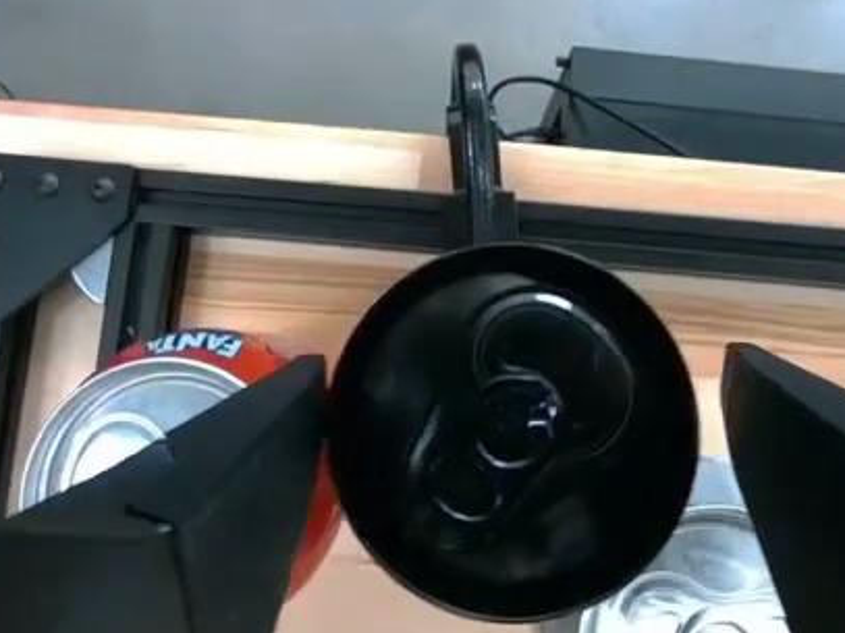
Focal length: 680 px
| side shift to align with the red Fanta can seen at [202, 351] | left 6 cm |
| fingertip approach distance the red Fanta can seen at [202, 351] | 3 cm |
